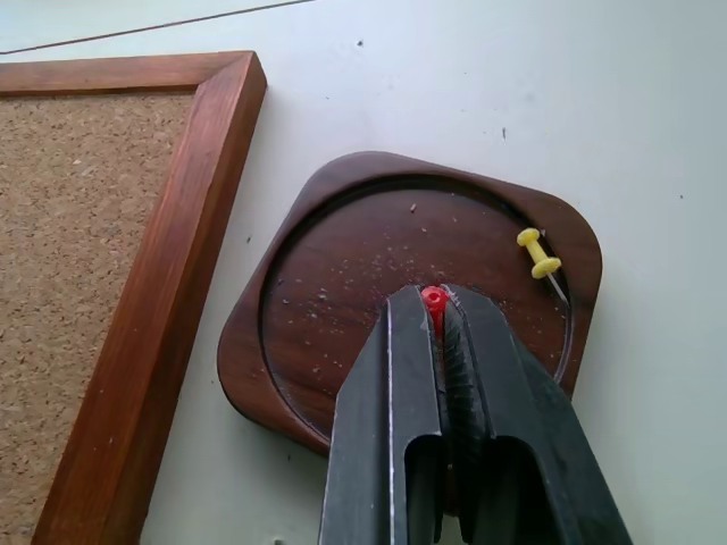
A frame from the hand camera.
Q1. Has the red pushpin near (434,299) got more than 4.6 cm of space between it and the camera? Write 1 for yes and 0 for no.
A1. 1

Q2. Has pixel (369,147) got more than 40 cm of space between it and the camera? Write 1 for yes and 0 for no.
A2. 0

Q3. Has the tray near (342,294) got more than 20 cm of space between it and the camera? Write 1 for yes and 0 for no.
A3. 0

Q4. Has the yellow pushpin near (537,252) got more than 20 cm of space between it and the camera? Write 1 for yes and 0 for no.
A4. 0

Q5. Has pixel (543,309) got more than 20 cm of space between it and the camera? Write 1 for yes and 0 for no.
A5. 0

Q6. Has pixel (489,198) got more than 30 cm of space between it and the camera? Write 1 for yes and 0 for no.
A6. 0

